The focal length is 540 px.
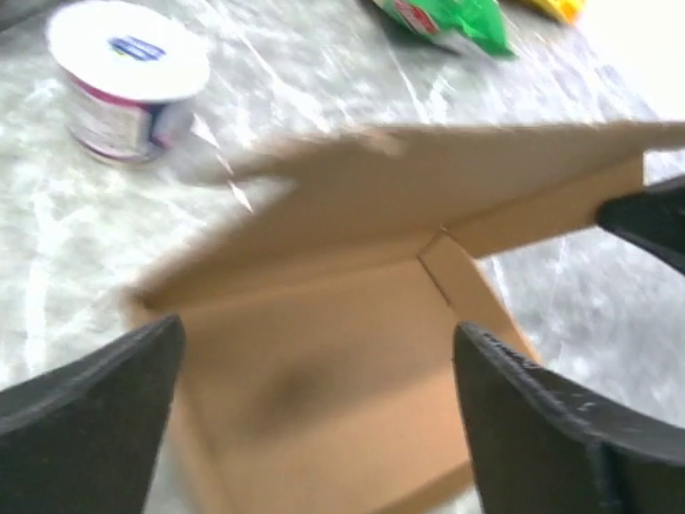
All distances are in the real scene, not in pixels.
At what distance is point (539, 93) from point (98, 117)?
469 millimetres

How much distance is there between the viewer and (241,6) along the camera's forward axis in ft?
1.477

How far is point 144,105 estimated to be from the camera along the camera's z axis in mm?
267

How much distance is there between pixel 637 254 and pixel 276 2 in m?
0.389

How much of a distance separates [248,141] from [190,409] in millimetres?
190

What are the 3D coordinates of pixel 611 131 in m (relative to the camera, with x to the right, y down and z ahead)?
(0.098, -0.046, 0.198)

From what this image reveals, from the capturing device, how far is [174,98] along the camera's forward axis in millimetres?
272

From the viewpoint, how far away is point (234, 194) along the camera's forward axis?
33.3 centimetres

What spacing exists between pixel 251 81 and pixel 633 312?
34.6 cm

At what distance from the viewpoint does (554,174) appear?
240mm

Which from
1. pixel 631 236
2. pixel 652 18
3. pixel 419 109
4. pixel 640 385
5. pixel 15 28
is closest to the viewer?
pixel 631 236

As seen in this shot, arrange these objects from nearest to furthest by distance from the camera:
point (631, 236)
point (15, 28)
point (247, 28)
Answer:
point (631, 236) → point (15, 28) → point (247, 28)

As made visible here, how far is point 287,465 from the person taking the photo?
0.250 m

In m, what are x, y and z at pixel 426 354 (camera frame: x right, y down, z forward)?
(0.050, 0.058, 0.319)

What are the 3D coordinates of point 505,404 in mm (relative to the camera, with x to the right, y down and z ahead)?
(32, 29, 106)

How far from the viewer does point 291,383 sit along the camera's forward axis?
0.895ft

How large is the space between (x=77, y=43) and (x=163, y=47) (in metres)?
0.041

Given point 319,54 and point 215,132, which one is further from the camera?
point 319,54

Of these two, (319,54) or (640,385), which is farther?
(319,54)

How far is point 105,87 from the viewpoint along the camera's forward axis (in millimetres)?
255

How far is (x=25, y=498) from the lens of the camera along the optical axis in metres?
0.076

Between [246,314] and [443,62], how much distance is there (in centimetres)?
36.6

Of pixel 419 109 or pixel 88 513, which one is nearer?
pixel 88 513
